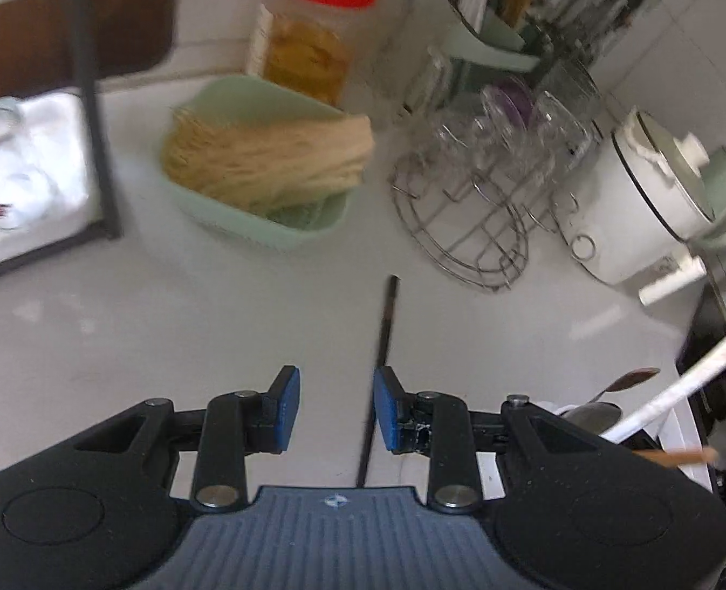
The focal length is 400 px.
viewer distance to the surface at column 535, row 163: 379 millimetres
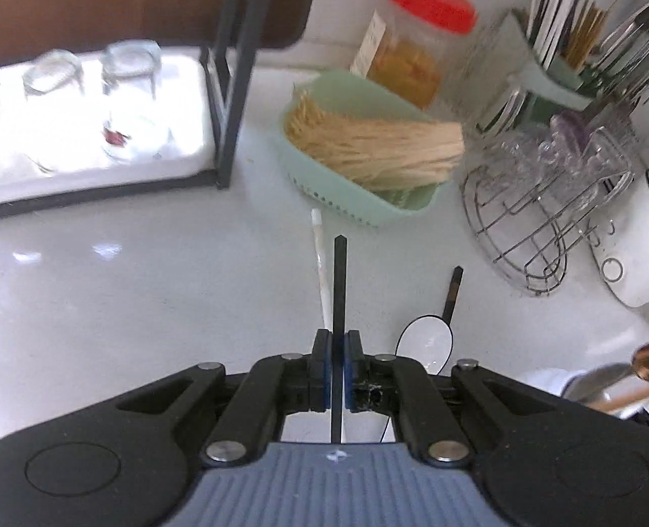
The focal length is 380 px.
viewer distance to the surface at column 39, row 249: 226 millimetres
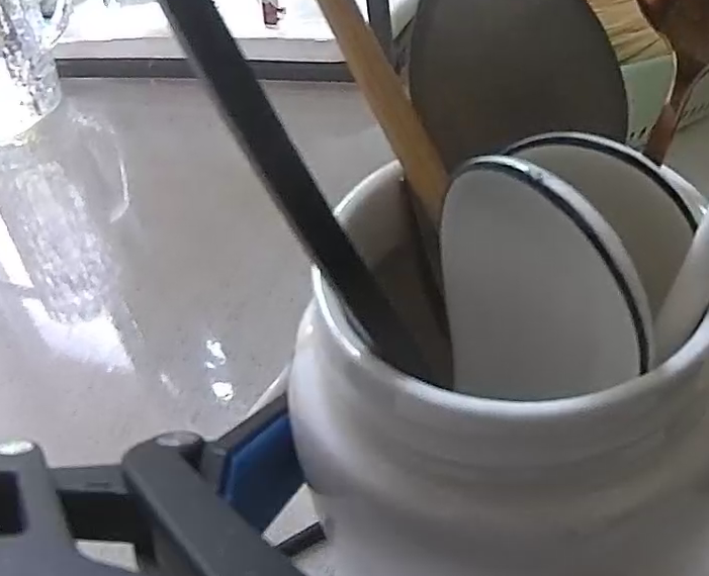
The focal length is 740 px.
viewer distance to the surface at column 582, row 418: 79 millimetres
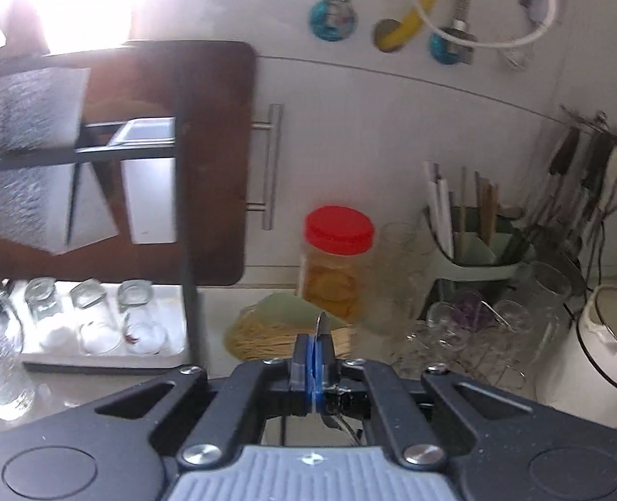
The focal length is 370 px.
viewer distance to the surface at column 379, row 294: 540 millimetres
